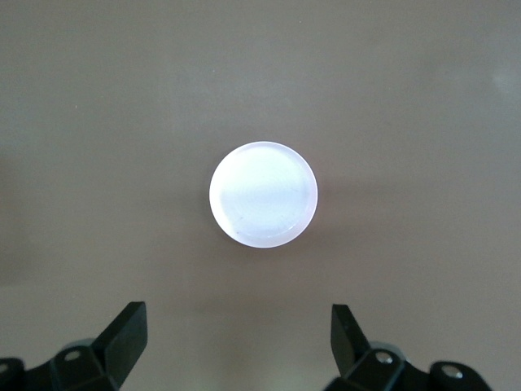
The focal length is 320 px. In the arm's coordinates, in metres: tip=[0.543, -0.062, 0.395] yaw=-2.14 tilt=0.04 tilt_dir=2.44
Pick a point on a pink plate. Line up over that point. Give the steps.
Pink plate: pixel (263, 195)
Going straight down, the gripper lands at: (255, 195)
Offset right in the picture ≈ 0.014 m
Offset up in the picture ≈ -0.001 m
Picture right, in the arm's axes = (cos(yaw), sin(yaw)) = (cos(-2.14), sin(-2.14)) = (-0.539, -0.842)
Picture up, in the arm's axes = (-sin(yaw), cos(yaw)) = (0.842, -0.539)
Move = offset right * picture right + offset up * picture up = 0.014 * (-0.539, -0.842) + (-0.001) * (0.842, -0.539) = (-0.008, -0.011) m
Target = tip + move = (0.543, -0.062) + (-0.008, -0.011) = (0.535, -0.073) m
Distance to move = sqrt((-0.008)^2 + (-0.011)^2) = 0.014 m
Already lined up (within 0.02 m)? 0.014 < 0.02, so yes
